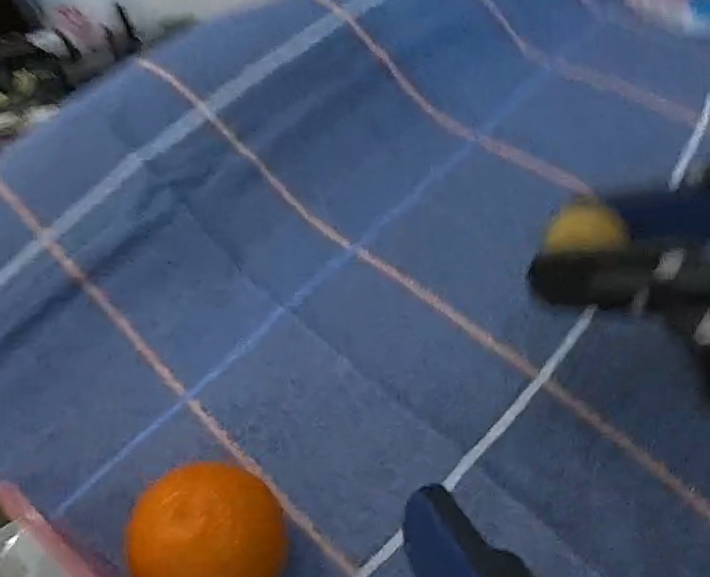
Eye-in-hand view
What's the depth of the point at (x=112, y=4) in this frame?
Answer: around 118.6 centimeters
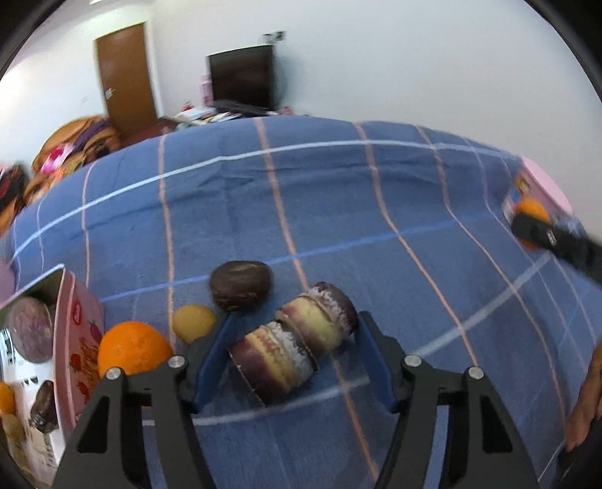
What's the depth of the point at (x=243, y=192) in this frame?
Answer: around 16.9 centimeters
